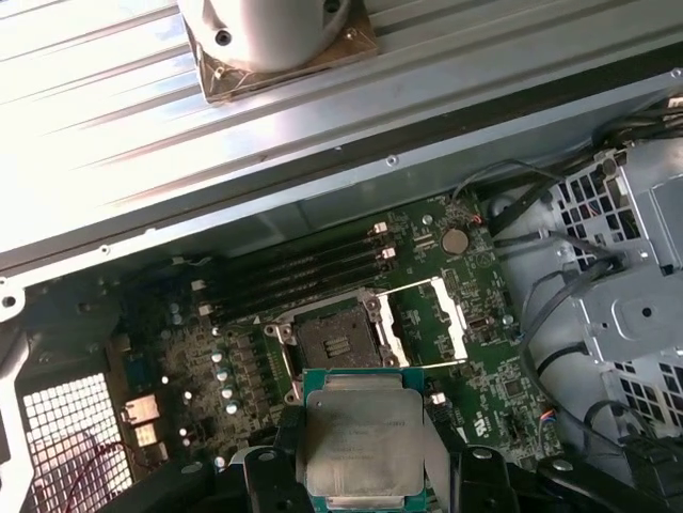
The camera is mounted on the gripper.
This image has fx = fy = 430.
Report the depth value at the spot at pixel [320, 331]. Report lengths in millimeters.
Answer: 332
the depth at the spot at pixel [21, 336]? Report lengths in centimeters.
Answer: 20.8
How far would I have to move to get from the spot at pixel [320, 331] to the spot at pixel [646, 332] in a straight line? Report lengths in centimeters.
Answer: 21.4
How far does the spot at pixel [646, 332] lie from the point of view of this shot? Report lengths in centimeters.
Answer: 25.0
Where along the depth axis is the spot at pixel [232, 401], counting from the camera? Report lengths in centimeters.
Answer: 33.1
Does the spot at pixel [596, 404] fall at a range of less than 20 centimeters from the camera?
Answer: no
